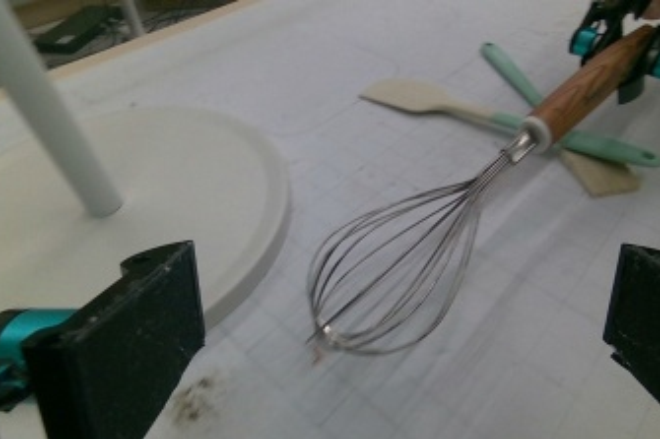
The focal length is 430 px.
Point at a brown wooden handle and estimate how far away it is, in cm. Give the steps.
Pixel: (582, 93)
Edge pixels: (586, 65), (609, 92)
Size in the image = √((609 − 586)² + (92 − 65)²) = 35 px
Real size ≈ 2.0 cm
Depth = focal length × real size ÷ size in the image = 430 × 2.0 ÷ 35 = 24.6 cm
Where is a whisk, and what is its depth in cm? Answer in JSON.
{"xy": [391, 260], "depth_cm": 22.6}
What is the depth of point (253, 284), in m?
0.214
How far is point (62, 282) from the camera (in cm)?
20.7
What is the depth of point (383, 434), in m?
0.168
